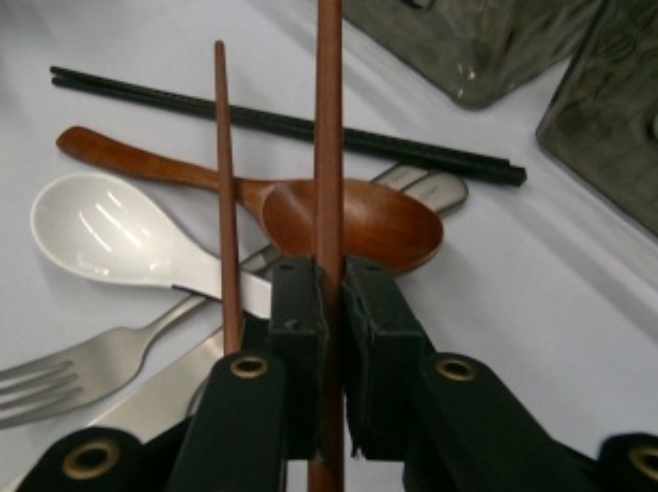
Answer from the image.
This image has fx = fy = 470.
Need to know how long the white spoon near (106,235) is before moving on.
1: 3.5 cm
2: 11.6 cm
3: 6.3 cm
3
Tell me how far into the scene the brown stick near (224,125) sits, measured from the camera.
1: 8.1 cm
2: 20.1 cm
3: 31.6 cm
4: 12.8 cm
2
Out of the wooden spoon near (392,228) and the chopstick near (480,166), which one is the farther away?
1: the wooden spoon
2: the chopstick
2
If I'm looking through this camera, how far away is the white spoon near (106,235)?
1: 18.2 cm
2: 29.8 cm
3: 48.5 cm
1
